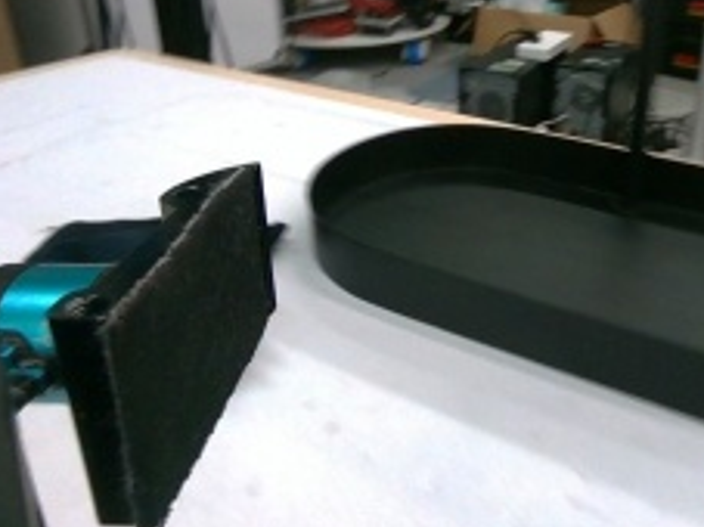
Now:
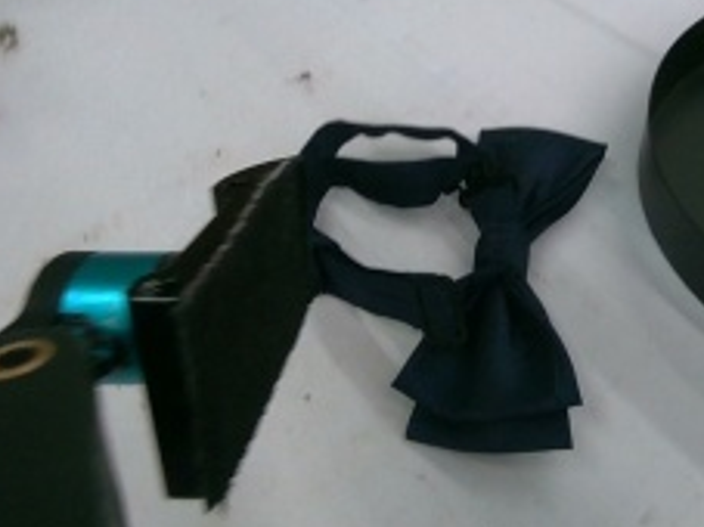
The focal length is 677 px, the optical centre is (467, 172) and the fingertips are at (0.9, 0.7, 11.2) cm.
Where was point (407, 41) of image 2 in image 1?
[140, 201]
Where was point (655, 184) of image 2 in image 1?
[328, 239]
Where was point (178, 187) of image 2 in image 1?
out of view
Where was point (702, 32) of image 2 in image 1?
[348, 161]
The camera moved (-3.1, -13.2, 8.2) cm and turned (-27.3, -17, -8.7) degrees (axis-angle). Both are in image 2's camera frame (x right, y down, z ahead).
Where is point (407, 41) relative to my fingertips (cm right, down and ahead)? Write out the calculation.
Match in image 1: (140, 201)
Lens distortion: small
Corrected for the turn = (140, 201) rotated by (27.3, 17, 8.7) degrees = (368, -167)
Disparity in y = -167 - 41 = -208 px
Pixels from centre = -167 - 172 = -339 px
Depth = (focal length × move down - pixels from centre × move ahead) / disparity = (677 × (-13.2) - (-339) × 8.2) / (-208) = (-8936.4 - (-2779.8)) / (-208) = -6156.6 / (-208) = 29.6 cm
Right of the camera = (x - centre x) × depth / focal length = (407 - 467) × 29.6 / 677 = -2.6 cm
Down from the camera = (y - centre y) × depth / focal length = (41 - 172) × 29.6 / 677 = -5.7 cm
From the fingertips = (right, down, depth) - fingertips = (-2.6, -5.7, 29.6) - (0.9, 0.7, 11.2) = (-3.5, -6.4, 18.4) cm
Between the fingers? no
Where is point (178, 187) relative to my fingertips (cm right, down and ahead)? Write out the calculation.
Match in image 1: out of view, so can't triangulate
Depth ≈ 25.4 cm
Right of the camera = (x - centre x) × depth / focal length = (178 - 467) × 25.4 / 677 = -10.8 cm
Down from the camera = (y - centre y) × depth / focal length = (187 - 172) × 25.4 / 677 = 0.6 cm
From the fingertips = (right, down, depth) - fingertips = (-10.8, 0.6, 25.4) - (0.9, 0.7, 11.2) = (-11.7, -0.1, 14.2) cm
Between the fingers? no
